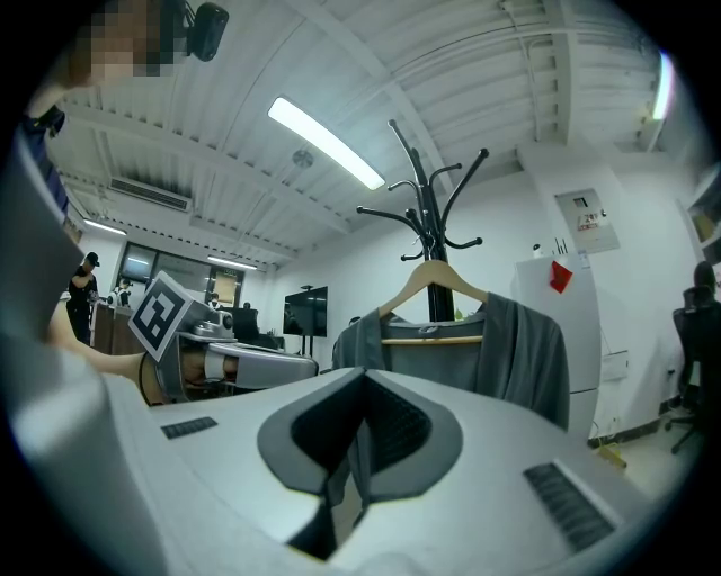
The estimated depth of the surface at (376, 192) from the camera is 2.060 m.
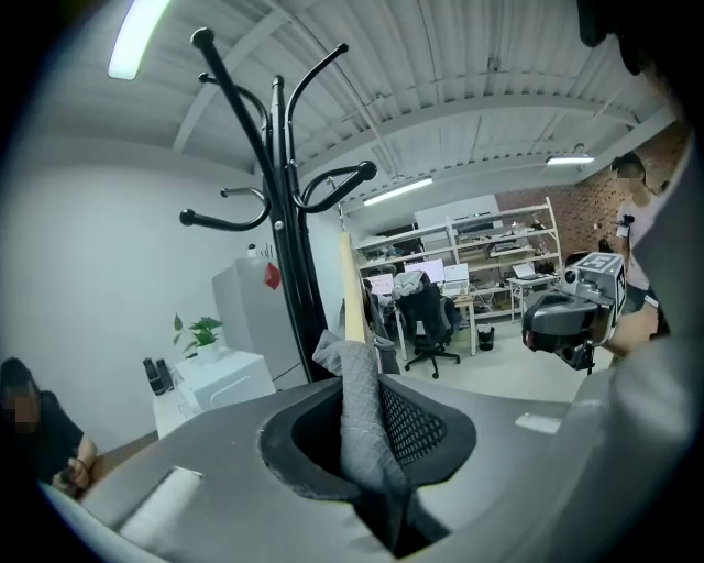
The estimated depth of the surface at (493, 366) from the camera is 1.298 m.
